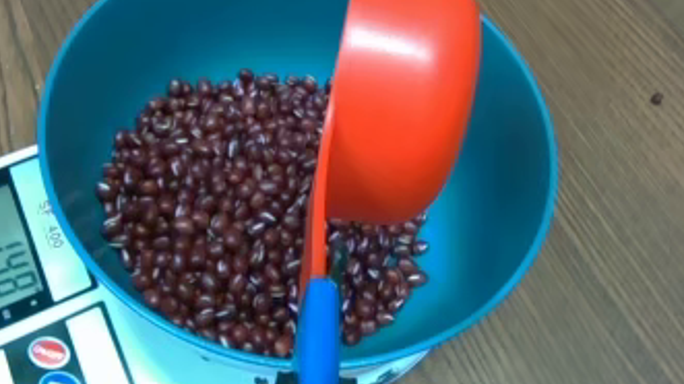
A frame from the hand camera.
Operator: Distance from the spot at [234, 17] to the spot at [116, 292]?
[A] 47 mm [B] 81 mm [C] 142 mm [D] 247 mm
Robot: C
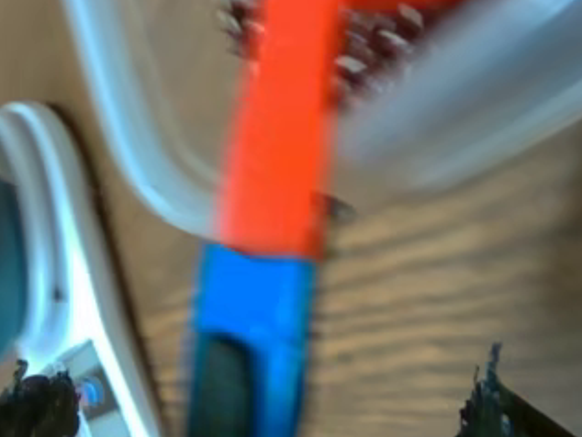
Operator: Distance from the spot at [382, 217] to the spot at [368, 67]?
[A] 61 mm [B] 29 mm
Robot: A
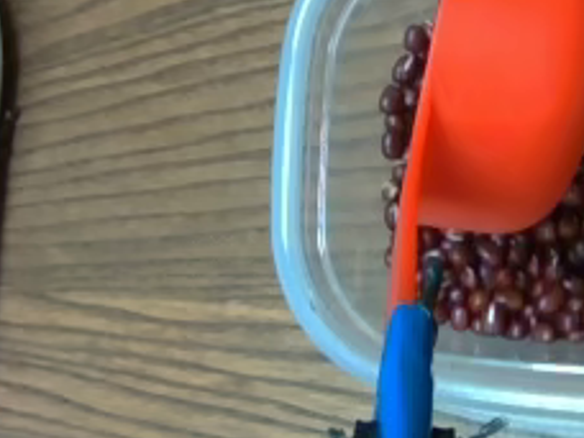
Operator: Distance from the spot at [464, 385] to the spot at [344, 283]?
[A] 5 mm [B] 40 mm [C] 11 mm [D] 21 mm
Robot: B
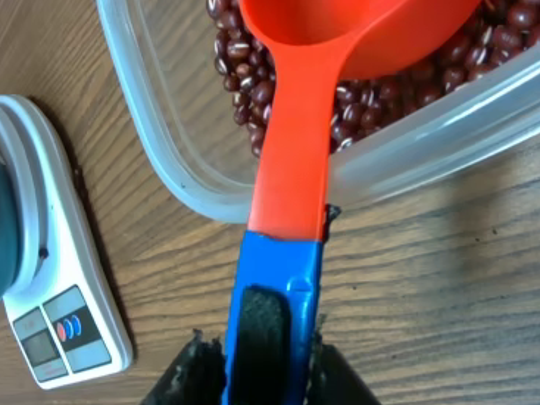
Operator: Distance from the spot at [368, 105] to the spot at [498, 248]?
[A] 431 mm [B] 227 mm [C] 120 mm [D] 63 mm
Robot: D
